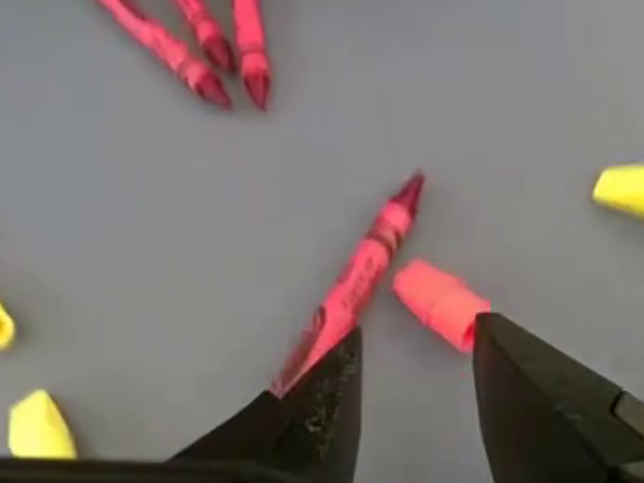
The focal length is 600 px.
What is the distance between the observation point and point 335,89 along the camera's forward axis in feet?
0.585

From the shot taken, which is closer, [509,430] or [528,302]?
[509,430]

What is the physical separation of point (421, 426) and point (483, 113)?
8.8 cm

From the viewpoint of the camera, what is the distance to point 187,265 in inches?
6.09

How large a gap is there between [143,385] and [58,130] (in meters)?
0.091

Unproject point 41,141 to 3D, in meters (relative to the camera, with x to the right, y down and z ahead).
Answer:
(-0.085, -0.031, 0.186)

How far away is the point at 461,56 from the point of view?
17.8 cm

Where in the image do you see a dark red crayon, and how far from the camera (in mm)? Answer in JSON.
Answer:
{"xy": [361, 271], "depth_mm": 140}

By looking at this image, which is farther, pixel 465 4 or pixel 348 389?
pixel 465 4

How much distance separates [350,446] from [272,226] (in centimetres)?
8.1

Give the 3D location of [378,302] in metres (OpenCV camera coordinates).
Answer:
(0.013, 0.014, 0.142)

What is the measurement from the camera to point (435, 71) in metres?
0.176

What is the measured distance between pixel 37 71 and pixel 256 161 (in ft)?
0.298

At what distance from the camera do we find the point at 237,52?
19.2 cm

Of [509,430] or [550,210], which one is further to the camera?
[550,210]

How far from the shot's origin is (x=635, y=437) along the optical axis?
61mm

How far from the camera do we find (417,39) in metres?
0.184

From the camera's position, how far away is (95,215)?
0.168 metres
